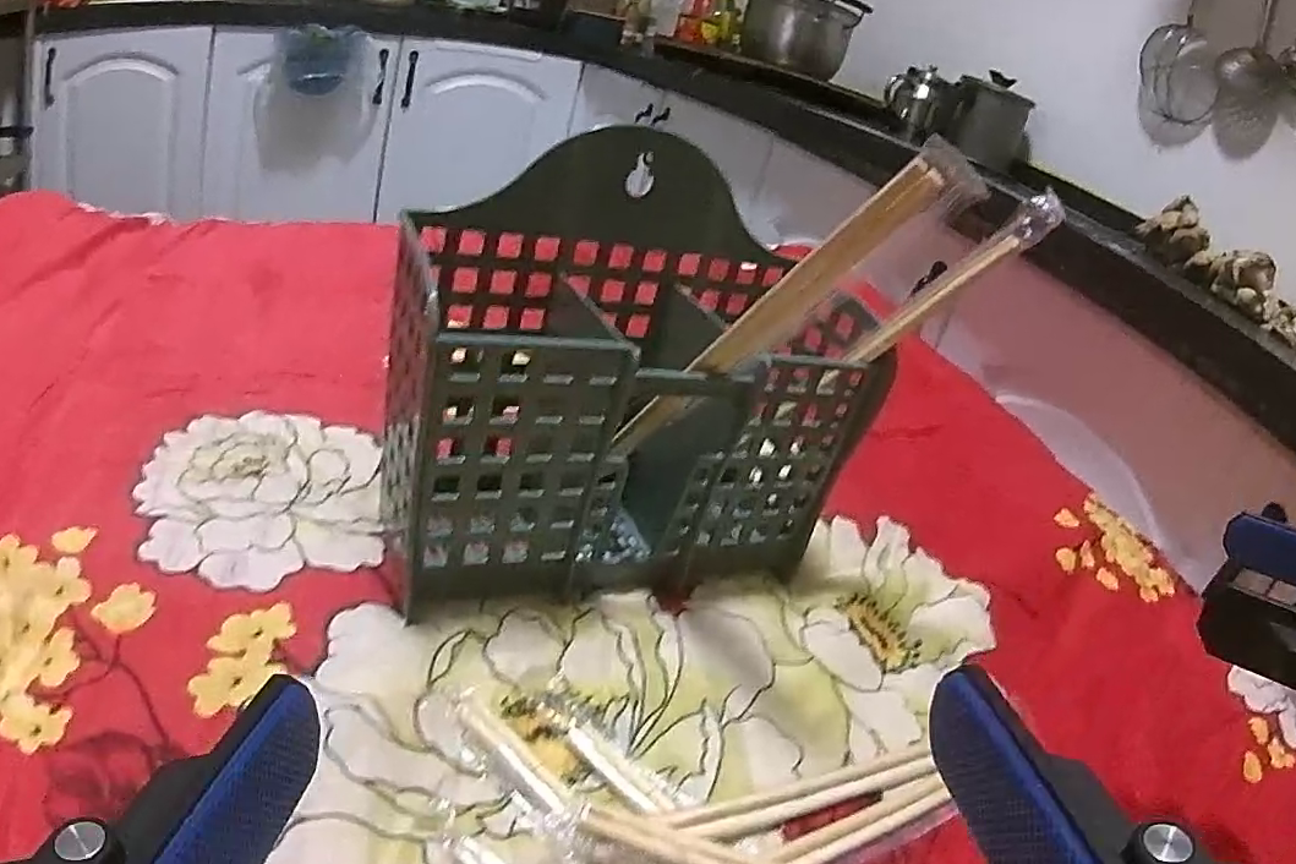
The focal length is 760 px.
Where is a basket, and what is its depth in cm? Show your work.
Location: (563, 300)
Edge pixels: (609, 129), (651, 589)
Apparent span = sqrt((651 - 609)^2 + (589 - 129)^2) = 462 px
Real span: about 17.6 cm
Distance from the camera = focal length * real span / apparent span = 760 * 17.6 / 462 = 29.0 cm
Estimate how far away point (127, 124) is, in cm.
123.2
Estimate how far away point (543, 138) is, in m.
1.589
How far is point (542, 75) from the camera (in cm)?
149.8
